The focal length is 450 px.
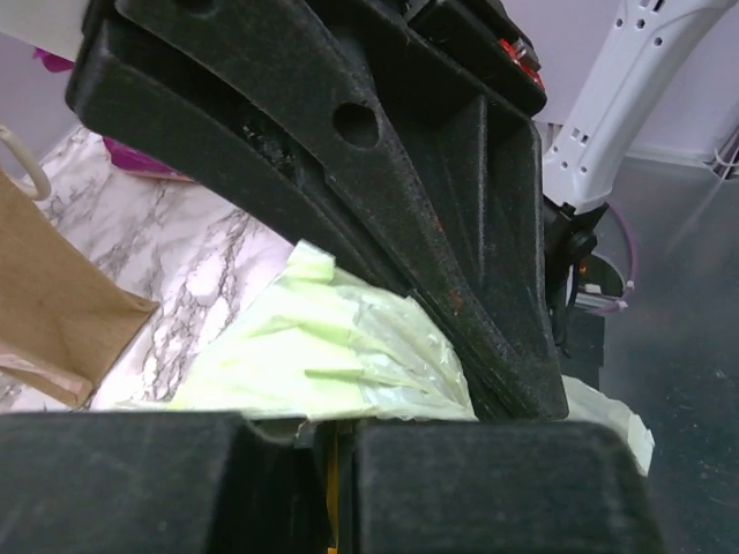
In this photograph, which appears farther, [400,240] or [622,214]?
[622,214]

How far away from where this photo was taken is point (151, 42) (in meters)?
0.078

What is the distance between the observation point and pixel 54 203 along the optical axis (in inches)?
26.32

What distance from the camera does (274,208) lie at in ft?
0.315

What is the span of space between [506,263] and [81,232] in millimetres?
686

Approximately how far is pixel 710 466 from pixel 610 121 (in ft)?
1.125

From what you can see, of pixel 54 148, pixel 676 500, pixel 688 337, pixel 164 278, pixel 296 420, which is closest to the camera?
pixel 296 420

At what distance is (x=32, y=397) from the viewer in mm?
492

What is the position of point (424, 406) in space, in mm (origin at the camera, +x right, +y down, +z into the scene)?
(9, 22, 80)

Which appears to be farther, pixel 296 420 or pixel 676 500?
pixel 676 500

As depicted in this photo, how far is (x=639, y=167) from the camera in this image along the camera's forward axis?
26.66 inches

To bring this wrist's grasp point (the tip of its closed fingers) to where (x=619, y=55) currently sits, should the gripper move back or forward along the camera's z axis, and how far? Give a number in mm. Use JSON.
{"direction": "forward", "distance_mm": 195}

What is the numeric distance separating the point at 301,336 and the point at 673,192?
2.399ft

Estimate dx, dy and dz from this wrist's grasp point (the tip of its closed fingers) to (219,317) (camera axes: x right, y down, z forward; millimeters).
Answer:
(-178, 24, 396)

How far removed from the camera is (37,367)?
43.4 centimetres

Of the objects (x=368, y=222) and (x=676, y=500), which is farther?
(x=676, y=500)

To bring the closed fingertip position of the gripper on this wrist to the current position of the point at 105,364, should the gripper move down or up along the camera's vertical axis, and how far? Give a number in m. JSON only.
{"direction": "down", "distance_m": 0.072}

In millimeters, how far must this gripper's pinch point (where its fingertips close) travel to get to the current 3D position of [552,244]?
357

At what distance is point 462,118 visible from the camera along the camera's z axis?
111mm

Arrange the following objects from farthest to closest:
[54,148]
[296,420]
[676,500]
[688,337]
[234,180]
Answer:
1. [54,148]
2. [688,337]
3. [676,500]
4. [234,180]
5. [296,420]

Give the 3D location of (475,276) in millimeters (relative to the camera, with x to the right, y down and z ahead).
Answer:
(23, -1, 102)

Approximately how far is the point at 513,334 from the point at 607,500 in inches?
2.99

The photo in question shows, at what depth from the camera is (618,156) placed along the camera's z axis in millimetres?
396

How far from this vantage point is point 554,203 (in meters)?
0.435

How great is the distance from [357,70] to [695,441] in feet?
1.730

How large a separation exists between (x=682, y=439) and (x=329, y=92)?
524 mm

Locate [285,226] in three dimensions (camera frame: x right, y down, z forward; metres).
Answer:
(-0.019, -0.012, 0.098)
